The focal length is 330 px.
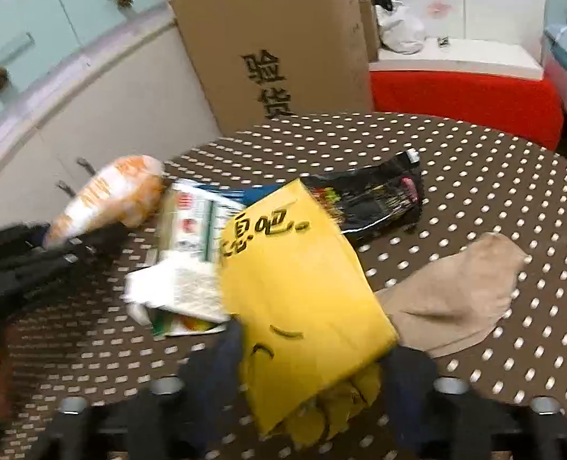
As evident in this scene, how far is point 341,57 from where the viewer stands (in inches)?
29.51

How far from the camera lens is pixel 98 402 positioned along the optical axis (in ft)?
0.491

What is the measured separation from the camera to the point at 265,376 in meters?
0.103

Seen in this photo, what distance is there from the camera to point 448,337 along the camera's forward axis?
0.122m

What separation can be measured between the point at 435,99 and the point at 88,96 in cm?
110.0

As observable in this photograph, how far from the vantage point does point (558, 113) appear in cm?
86.5

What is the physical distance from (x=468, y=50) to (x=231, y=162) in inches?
49.17

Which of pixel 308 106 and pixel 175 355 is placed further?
pixel 308 106

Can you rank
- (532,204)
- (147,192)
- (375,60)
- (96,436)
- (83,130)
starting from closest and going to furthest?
(96,436) → (532,204) → (147,192) → (83,130) → (375,60)

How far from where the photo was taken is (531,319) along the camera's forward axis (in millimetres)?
118

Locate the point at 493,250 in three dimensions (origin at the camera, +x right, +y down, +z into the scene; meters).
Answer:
(0.091, 0.009, 0.124)

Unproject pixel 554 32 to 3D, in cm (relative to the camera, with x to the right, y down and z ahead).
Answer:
(107.5, -83.4, 81.7)

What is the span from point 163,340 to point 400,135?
208 mm

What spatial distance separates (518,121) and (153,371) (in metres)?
1.347

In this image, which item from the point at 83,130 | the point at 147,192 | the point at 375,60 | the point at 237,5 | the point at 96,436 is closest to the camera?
the point at 96,436

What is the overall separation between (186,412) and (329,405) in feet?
0.174

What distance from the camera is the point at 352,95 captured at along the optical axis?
0.830 meters

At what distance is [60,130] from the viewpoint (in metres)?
0.547

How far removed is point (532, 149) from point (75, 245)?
31.3cm

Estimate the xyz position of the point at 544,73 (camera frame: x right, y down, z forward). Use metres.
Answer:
(0.967, -0.613, 0.856)

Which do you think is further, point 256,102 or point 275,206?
point 256,102

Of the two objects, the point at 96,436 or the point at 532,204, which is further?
the point at 532,204

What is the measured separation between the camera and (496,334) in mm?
120
